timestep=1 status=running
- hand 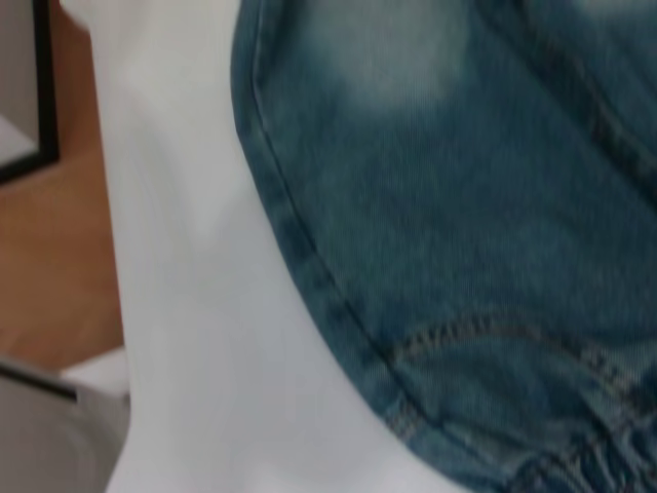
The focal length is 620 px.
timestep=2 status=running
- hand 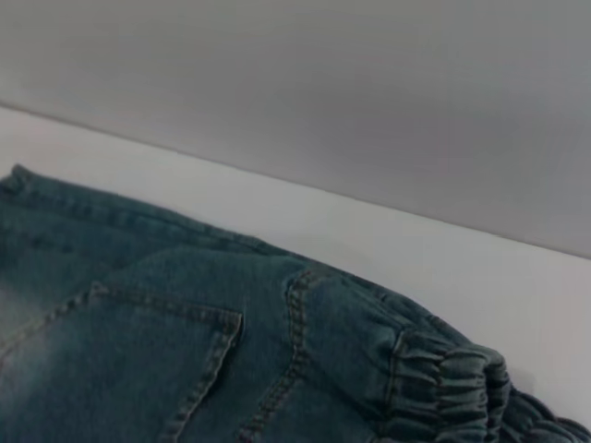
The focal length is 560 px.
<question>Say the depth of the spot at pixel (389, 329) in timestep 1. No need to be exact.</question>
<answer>About 317 mm.</answer>
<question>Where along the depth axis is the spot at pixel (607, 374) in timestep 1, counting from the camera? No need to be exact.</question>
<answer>I'd say 283 mm.</answer>
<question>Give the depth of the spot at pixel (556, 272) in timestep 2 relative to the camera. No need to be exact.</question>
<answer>That's 327 mm.</answer>
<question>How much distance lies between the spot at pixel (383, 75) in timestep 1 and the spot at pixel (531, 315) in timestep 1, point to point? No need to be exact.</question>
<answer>Approximately 178 mm.</answer>
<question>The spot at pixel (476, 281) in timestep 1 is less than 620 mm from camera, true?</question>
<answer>yep</answer>
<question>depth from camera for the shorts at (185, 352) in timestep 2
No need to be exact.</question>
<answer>330 mm from the camera.</answer>
